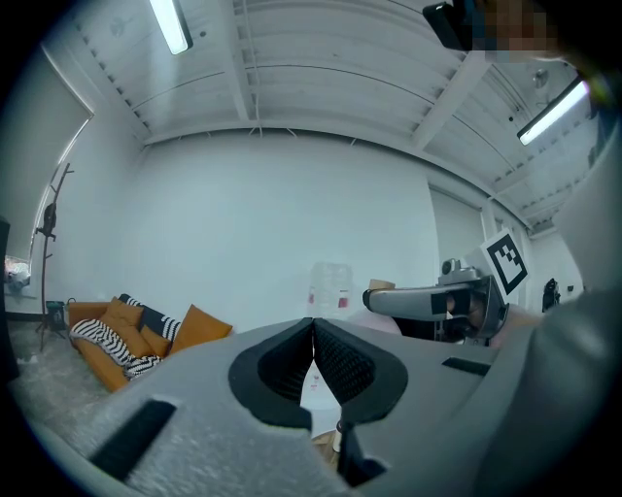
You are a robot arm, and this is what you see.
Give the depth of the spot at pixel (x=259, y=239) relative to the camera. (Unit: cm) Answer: 113.3 centimeters.
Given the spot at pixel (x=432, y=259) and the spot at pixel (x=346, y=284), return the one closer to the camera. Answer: The spot at pixel (x=346, y=284).
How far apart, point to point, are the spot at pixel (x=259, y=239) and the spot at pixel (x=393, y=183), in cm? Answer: 142.2 centimeters.
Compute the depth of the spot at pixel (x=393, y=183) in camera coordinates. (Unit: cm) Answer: 135.0 centimeters.
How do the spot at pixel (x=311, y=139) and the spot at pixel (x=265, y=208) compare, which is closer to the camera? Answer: The spot at pixel (x=265, y=208).
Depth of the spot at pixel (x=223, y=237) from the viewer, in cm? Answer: 111.7 centimeters.
